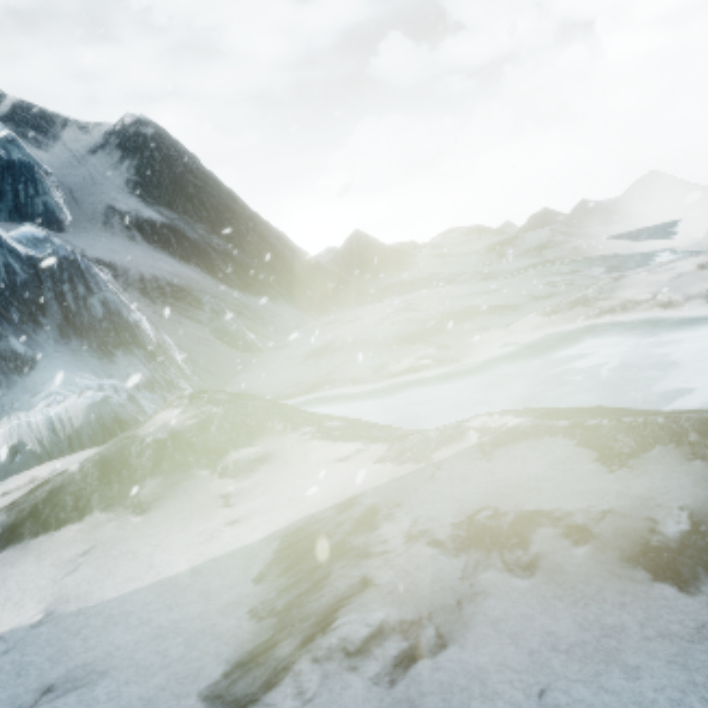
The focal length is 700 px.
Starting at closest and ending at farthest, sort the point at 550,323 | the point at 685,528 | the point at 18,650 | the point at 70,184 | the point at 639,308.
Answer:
the point at 685,528 < the point at 18,650 < the point at 639,308 < the point at 550,323 < the point at 70,184

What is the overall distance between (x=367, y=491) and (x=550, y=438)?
1.74 meters

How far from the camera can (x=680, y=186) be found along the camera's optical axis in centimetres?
5103

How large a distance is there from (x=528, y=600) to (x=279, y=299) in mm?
22734

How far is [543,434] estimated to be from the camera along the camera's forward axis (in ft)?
20.2

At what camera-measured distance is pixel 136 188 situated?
2772 centimetres

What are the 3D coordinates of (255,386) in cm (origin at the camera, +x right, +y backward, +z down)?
(-223, -1685, 67)

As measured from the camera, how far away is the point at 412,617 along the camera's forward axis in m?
4.43

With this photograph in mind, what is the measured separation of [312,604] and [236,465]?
3597mm

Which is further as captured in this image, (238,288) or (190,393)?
(238,288)

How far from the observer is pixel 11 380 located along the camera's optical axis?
14.6 meters

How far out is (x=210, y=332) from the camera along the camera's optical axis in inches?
845

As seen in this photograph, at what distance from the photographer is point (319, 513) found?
260 inches

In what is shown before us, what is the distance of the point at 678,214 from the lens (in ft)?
144

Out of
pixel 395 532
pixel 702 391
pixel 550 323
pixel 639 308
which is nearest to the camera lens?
pixel 395 532

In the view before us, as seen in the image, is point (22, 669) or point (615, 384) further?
point (615, 384)

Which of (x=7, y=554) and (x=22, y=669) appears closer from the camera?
(x=22, y=669)

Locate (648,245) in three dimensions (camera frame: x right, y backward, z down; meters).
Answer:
(12.97, -29.27, -4.83)

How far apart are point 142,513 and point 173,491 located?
40cm

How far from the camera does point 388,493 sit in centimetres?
628

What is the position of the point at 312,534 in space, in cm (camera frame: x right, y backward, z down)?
(-32, -619, 149)

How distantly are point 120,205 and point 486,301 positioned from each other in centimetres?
1391

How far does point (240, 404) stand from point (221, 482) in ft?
5.47
